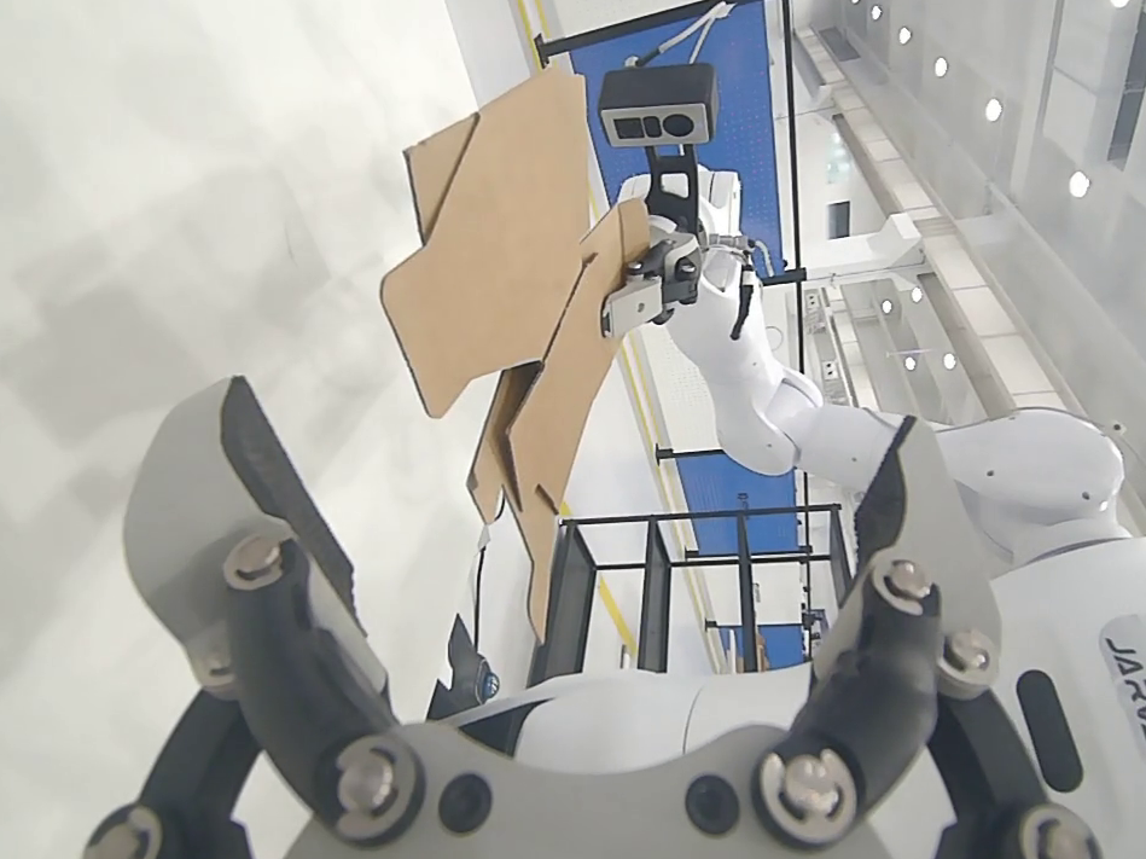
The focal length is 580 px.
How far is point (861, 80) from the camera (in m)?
6.584
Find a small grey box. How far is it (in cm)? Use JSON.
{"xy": [645, 105], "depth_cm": 32.0}
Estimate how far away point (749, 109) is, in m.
2.730
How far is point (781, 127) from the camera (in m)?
2.946
